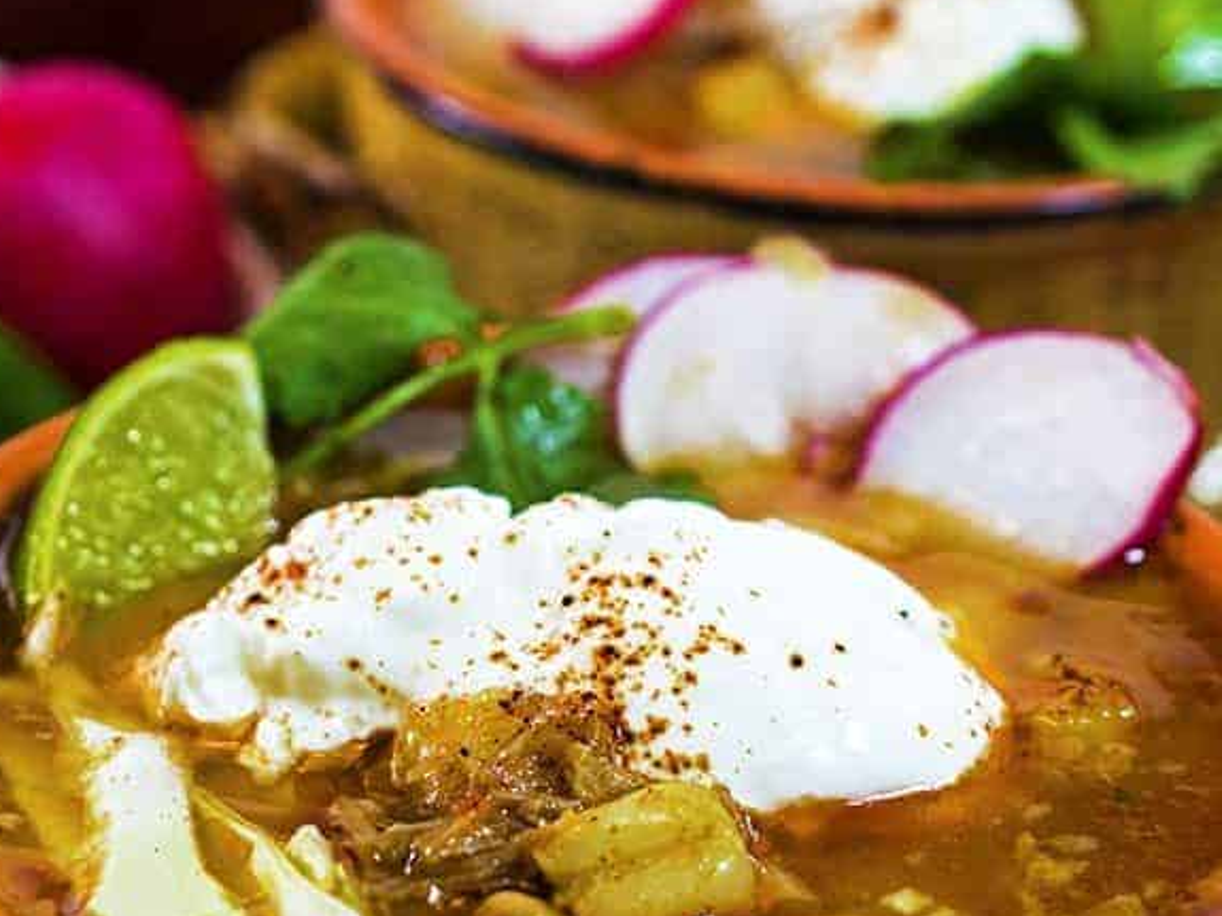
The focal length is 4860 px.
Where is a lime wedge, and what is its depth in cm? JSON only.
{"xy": [154, 481], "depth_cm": 46.5}
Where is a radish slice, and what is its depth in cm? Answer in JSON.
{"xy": [772, 355], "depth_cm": 48.7}
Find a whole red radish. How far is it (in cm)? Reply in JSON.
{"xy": [58, 215], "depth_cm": 56.8}
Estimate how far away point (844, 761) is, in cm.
43.2
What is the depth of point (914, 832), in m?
0.431
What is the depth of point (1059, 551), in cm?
46.7
